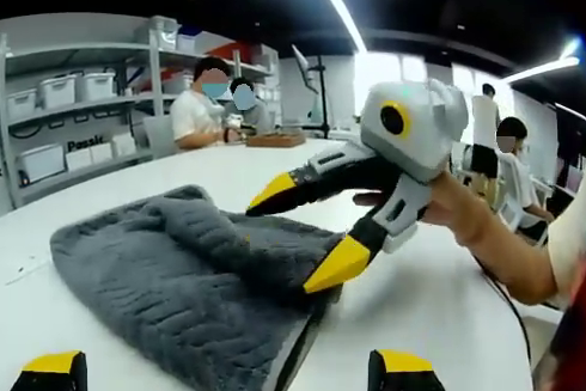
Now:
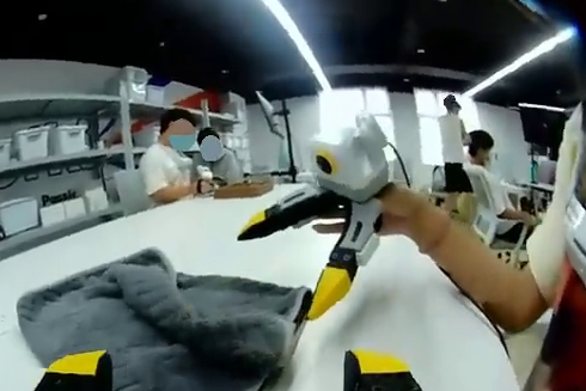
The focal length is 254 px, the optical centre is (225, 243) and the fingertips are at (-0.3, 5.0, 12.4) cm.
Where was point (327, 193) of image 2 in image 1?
[375, 158]
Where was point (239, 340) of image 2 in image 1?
[294, 271]
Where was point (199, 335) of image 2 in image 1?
[257, 262]
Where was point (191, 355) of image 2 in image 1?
[243, 284]
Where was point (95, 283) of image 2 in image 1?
[134, 217]
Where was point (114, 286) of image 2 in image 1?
[155, 219]
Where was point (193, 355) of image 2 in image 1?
[244, 284]
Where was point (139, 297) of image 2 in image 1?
[188, 227]
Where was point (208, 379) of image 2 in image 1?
[261, 308]
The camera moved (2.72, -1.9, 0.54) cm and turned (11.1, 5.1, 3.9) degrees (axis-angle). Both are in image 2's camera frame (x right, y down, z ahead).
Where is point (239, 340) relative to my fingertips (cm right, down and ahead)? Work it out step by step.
Same point in image 1: (294, 271)
Lens distortion: small
Without the rotation = (294, 271) rotated by (-11.1, -5.1, -3.9) degrees = (276, 317)
Parallax in x = 276 - 239 = 37 px
Pixels from centre = 276 - 225 = 51 px
Depth = (focal length · move right - pixels from centre · move ahead) / parallax = (254 · 2.72 - 51 · 0.54) / 37 = (690.88 - 27.54) / 37 = 663.34 / 37 = 17.9 cm
Right of the camera ≈ 1.0 cm
Down from the camera ≈ 7.2 cm
From the fingertips = (right, down, depth) - fingertips = (1.0, 7.2, 17.9) - (-0.3, 5.0, 12.4) = (1.3, 2.2, 5.5) cm
If I closed now, would that point be between the fingertips? no
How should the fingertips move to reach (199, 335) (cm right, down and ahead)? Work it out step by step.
Same point in image 1: (257, 262)
Lens distortion: small
Without the rotation = (257, 262) rotated by (-11.1, -5.1, -3.9) degrees = (238, 311)
Parallax in x = 238 - 199 = 39 px
Pixels from centre = 238 - 225 = 13 px
Depth = (focal length · move right - pixels from centre · move ahead) / parallax = (254 · 2.72 - 13 · 0.54) / 39 = (690.88 - 7.02) / 39 = 683.86 / 39 = 17.5 cm
Right of the camera ≈ -1.9 cm
Down from the camera ≈ 6.7 cm
From the fingertips = (right, down, depth) - fingertips = (-1.9, 6.7, 17.5) - (-0.3, 5.0, 12.4) = (-1.6, 1.7, 5.1) cm
If I closed now, would that point be between the fingertips? no
